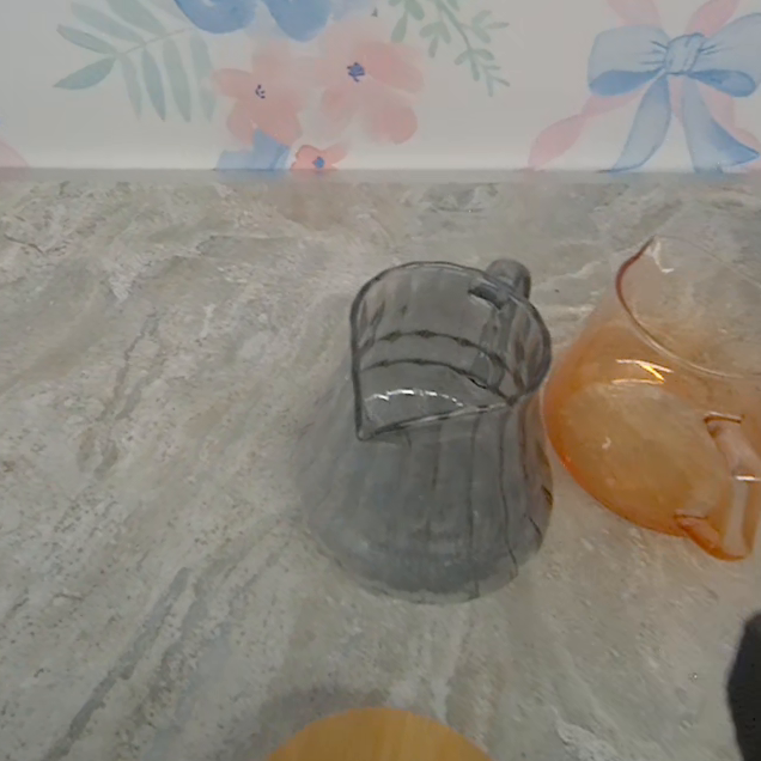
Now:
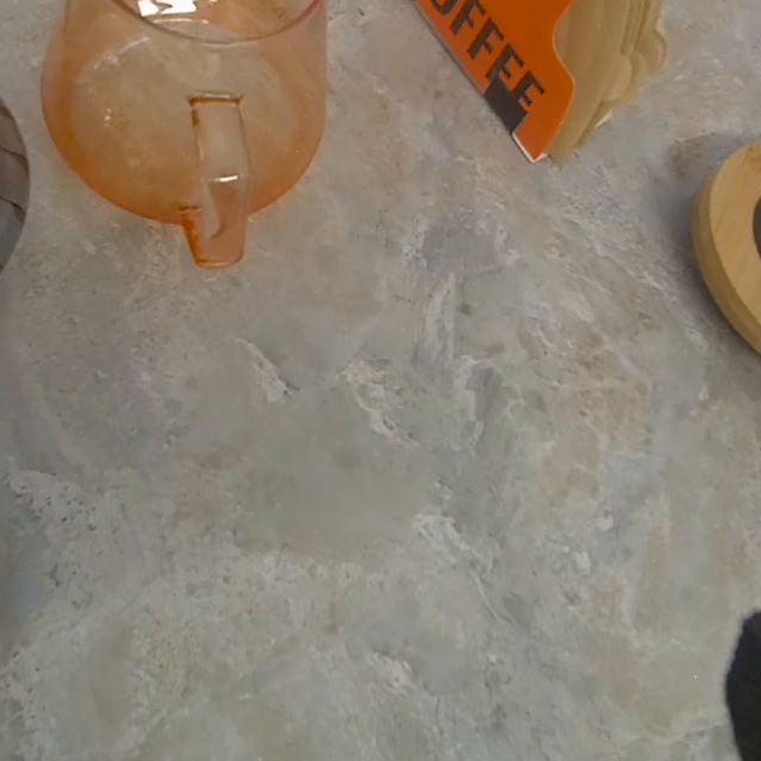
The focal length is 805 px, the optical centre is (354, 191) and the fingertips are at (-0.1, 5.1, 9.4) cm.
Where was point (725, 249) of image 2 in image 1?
out of view
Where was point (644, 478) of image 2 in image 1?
out of view
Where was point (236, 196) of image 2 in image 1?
[753, 494]
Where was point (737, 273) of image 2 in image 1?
out of view
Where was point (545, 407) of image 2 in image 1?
out of view
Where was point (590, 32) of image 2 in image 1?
out of view
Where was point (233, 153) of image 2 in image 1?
[753, 460]
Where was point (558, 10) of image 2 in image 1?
out of view
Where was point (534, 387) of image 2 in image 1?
out of view
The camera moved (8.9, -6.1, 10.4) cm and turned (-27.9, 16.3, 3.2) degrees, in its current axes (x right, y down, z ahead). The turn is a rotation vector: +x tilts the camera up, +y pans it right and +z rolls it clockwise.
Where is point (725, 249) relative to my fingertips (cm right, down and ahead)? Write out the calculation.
In image 1: out of view, so can't triangulate
Estimated depth ≈ 31.7 cm
Right of the camera ≈ 14.7 cm
Down from the camera ≈ 2.1 cm
From the fingertips = (right, down, depth) - fingertips = (14.7, 2.1, 31.7) - (-0.1, 5.1, 9.4) = (14.8, -3.0, 22.3) cm
Between the fingers? no
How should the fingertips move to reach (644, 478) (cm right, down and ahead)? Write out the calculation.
In image 1: out of view, so can't triangulate
Estimated depth ≈ 29.2 cm
Right of the camera ≈ 10.6 cm
Down from the camera ≈ 9.7 cm
From the fingertips = (right, down, depth) - fingertips = (10.6, 9.7, 29.2) - (-0.1, 5.1, 9.4) = (10.7, 4.6, 19.8) cm
Between the fingers? no
